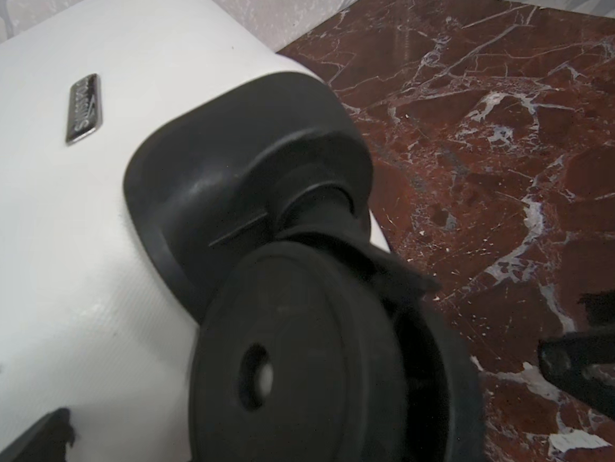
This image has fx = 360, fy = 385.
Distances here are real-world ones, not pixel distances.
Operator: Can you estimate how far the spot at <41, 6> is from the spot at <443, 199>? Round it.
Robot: 0.52 m
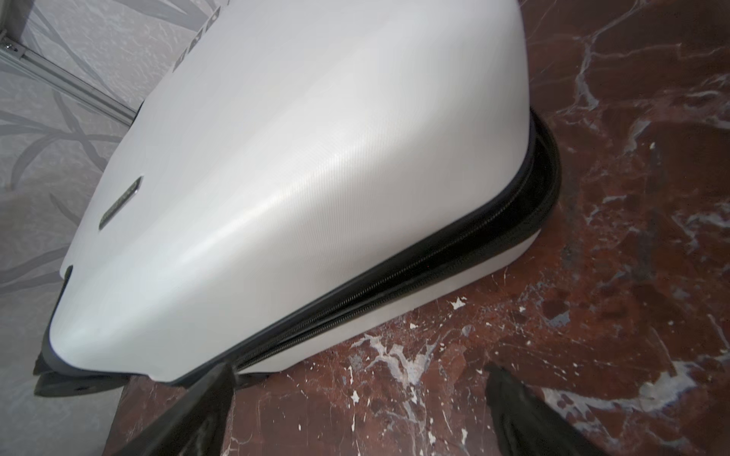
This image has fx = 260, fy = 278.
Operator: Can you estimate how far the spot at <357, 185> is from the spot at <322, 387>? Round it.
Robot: 0.27 m
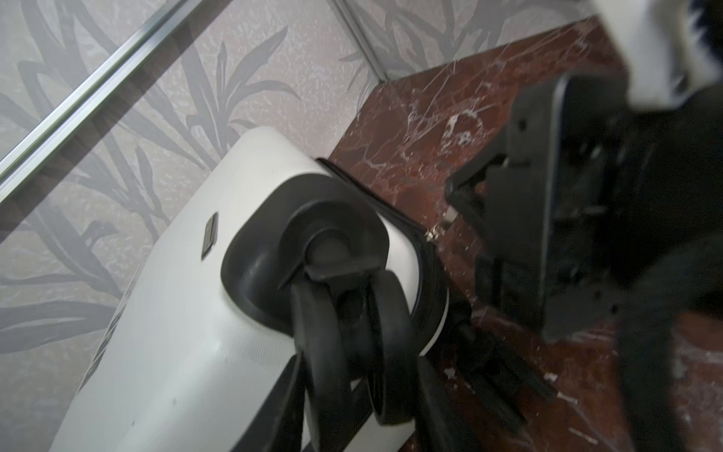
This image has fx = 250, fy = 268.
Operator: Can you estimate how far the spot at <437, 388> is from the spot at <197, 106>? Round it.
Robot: 0.63 m
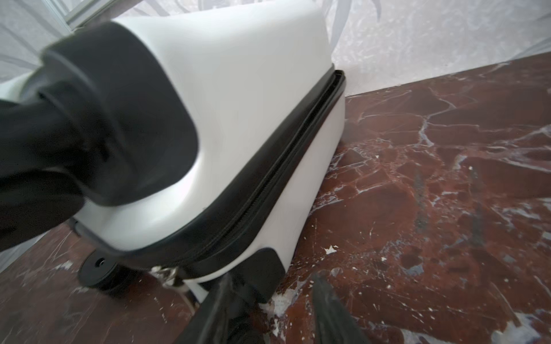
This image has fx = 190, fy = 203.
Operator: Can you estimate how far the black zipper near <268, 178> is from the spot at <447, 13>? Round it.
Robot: 0.52 m
